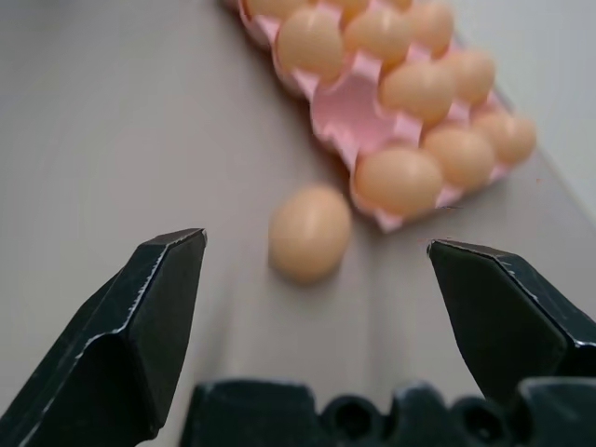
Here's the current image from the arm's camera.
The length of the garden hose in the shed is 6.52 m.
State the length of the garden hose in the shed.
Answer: The garden hose in the shed is 6.52 m long.
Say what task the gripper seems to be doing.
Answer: Placing an egg in a carton
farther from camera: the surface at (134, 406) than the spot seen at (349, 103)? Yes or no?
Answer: No
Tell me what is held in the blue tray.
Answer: The tray is pink; it holds eggs.
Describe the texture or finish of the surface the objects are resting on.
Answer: The surface looks smooth and plain, with faint soft reflections.
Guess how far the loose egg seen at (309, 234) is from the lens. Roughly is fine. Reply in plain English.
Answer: From where the picture was taken, the loose egg seen at (309, 234) is about 7 inches away.
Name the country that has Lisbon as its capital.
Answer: Lisbon is the capital of Portugal.
